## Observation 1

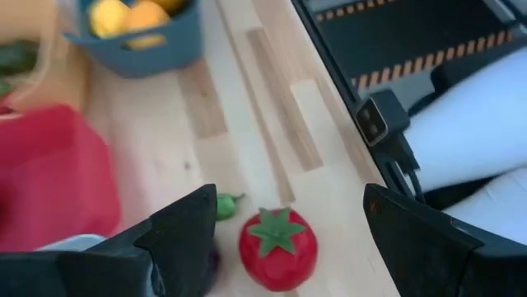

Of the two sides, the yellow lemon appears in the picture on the left.
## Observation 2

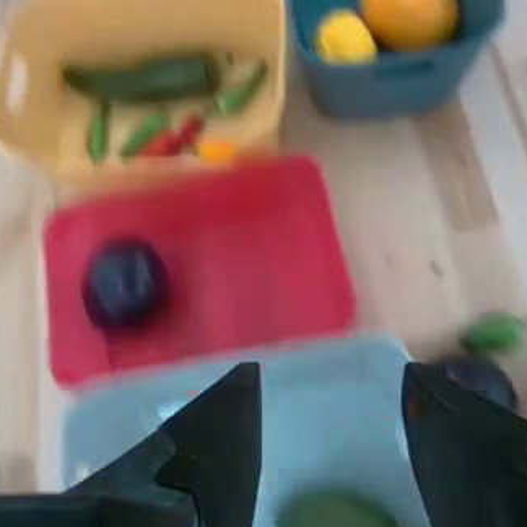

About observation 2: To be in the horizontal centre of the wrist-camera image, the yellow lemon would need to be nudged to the left.
